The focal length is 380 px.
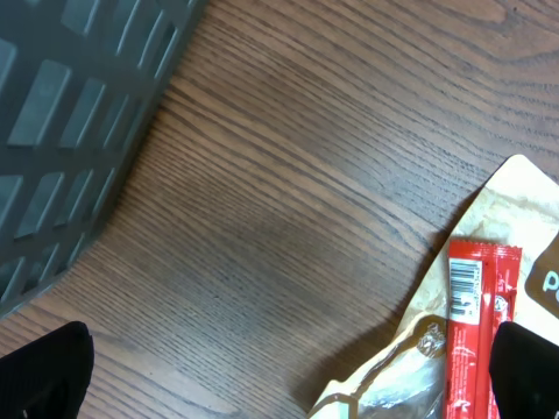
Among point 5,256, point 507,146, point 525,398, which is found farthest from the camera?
point 507,146

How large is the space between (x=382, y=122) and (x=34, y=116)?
0.17m

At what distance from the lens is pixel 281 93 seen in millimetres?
221

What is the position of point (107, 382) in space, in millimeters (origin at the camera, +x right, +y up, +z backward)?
(-113, -114, -248)

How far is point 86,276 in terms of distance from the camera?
243mm

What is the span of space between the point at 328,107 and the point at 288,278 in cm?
10.5

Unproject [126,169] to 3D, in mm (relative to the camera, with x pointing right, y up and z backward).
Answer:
(-91, 24, -227)

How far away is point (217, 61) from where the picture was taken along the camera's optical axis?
0.22 meters

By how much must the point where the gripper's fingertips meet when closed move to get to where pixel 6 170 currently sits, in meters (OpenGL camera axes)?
(-0.081, 0.046, -0.017)

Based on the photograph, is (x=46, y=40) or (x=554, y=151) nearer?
(x=46, y=40)

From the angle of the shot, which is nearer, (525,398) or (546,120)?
(525,398)

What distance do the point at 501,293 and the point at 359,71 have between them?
0.14 meters

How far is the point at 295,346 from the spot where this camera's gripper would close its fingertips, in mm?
148

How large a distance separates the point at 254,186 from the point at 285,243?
3.9 cm

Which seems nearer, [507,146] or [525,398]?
[525,398]

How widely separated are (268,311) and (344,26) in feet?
0.57

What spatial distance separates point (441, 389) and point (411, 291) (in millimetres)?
54

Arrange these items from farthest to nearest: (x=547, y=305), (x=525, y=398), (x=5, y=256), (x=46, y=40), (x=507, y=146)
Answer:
(x=507, y=146), (x=547, y=305), (x=5, y=256), (x=46, y=40), (x=525, y=398)

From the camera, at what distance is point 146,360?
0.801 ft

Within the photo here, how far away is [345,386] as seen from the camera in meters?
0.21

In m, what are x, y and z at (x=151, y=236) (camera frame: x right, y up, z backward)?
(-0.079, -0.017, -0.236)

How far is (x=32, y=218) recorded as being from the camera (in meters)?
0.14

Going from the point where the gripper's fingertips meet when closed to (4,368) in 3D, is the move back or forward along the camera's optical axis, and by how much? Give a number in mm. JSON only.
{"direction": "back", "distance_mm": 25}

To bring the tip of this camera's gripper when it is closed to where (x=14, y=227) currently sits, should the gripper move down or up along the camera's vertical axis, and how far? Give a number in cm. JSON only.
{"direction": "up", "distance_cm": 2.8}

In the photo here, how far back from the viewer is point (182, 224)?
0.23 m

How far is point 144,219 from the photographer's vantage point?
0.24 meters

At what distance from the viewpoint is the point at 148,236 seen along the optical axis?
23.6 centimetres
